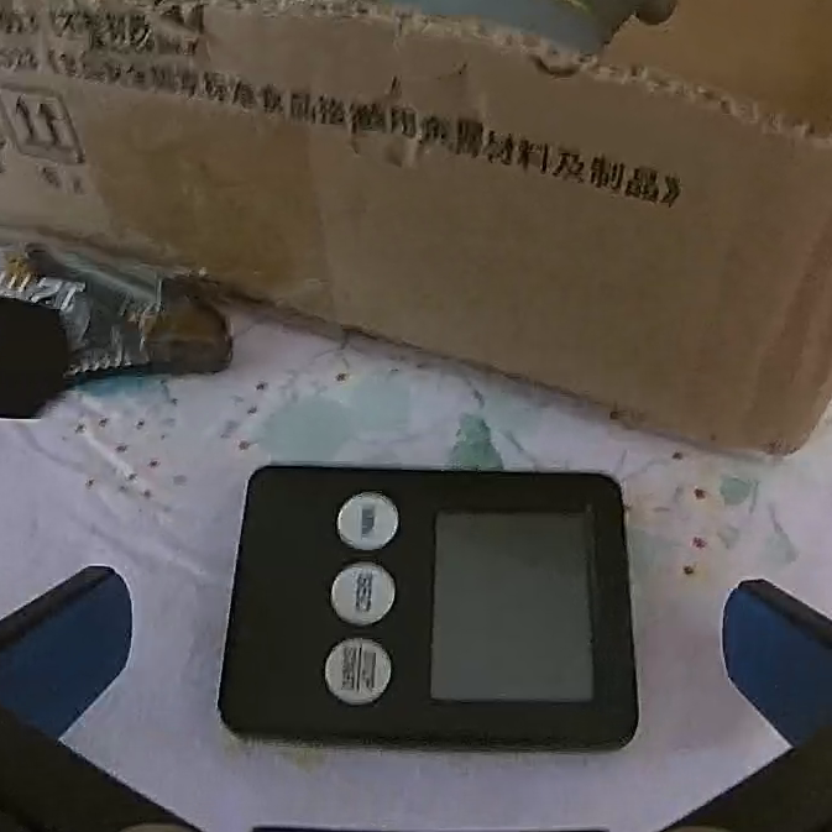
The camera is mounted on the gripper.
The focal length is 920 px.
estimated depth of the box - 15 cm
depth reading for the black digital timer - 15 cm
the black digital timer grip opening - 7 cm
